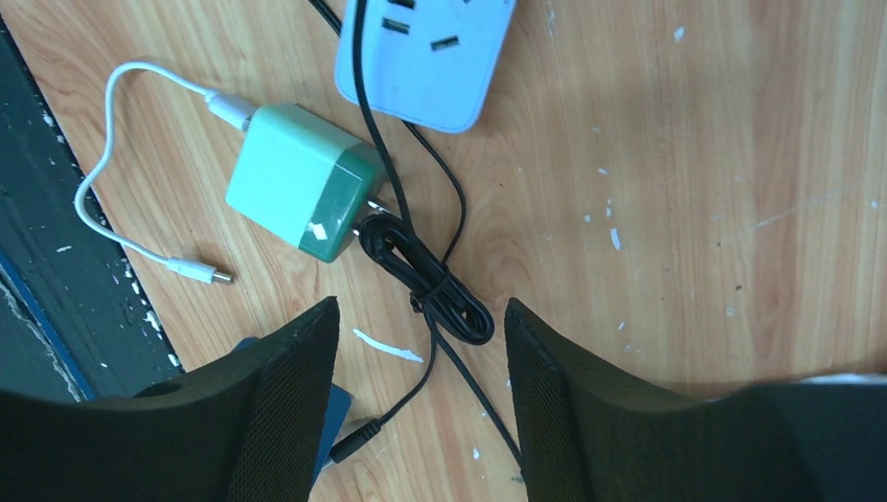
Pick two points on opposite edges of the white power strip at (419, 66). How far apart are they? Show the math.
True size ≈ 3.7 cm
Opposite edges: (363, 66), (495, 66)
Size in pixels = 495 - 363 = 132 px
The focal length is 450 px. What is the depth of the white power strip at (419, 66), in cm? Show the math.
Distance from the camera = focal length * true size / size in pixels = 450 * 3.7 / 132 = 12.6 cm
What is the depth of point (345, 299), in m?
0.20
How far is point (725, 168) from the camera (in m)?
0.15
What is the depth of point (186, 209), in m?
0.19
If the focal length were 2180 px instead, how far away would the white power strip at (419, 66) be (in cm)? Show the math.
Distance from the camera = focal length * true size / size in pixels = 2180 * 3.7 / 132 = 61.1 cm
